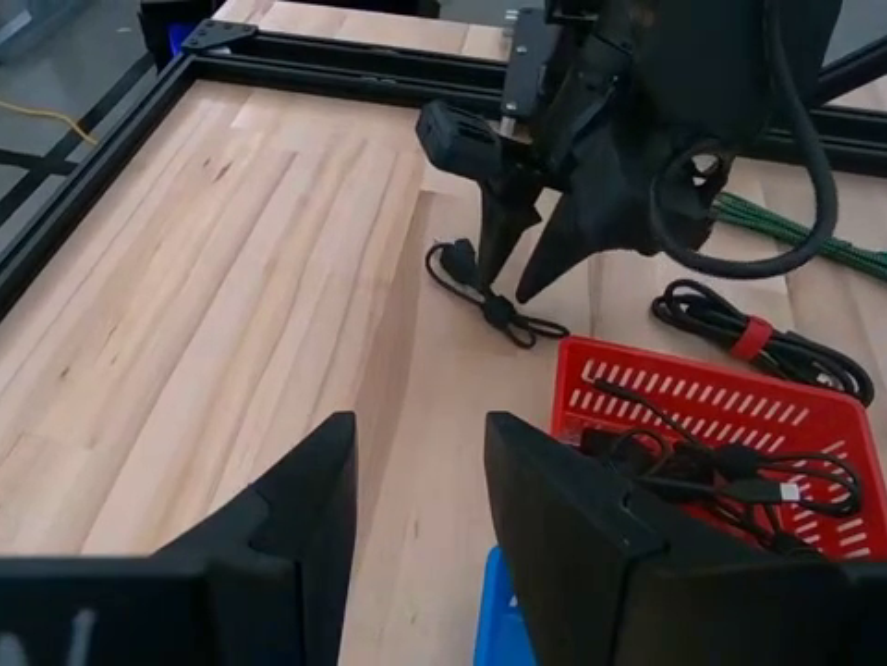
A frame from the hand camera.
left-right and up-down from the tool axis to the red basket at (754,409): Right: 0.193 m; down: 0.088 m.
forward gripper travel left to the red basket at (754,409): 0.188 m.
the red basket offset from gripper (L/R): Right: 0.193 m.
